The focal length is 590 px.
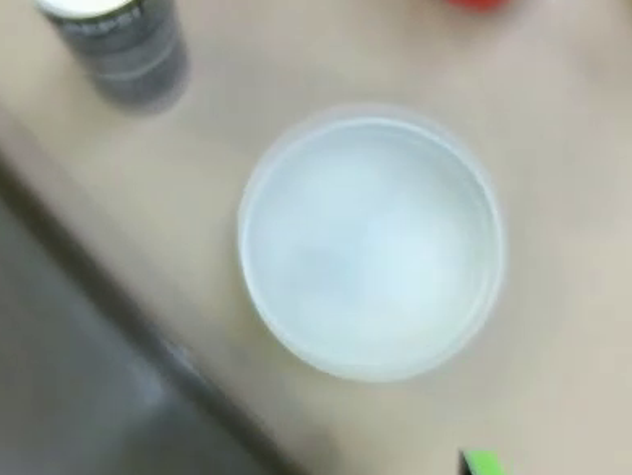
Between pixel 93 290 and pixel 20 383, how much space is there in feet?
0.188

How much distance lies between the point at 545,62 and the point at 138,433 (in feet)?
1.010

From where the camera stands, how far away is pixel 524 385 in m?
0.309

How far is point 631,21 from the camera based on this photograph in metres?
0.353

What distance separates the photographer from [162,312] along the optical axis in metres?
0.267

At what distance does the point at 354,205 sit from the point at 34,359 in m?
0.164

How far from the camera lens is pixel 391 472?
0.287 metres

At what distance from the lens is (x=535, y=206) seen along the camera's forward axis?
0.319 m

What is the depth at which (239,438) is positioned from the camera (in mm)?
267

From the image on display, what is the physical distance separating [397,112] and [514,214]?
8.6 cm

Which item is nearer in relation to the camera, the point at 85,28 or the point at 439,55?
the point at 85,28

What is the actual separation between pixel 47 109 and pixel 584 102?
0.307 metres

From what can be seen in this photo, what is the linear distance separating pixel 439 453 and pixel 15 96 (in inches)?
11.24

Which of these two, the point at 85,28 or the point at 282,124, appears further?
the point at 282,124

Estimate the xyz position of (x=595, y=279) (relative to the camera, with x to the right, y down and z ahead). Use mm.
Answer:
(168, 24, 326)

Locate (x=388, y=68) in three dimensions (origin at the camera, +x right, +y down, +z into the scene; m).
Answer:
(0.039, -0.090, 0.305)

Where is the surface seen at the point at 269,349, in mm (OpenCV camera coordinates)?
(-22, 54, 277)

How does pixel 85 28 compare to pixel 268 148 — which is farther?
pixel 268 148

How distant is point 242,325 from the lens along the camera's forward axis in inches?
10.84

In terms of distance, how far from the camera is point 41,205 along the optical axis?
257mm

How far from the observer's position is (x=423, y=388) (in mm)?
295
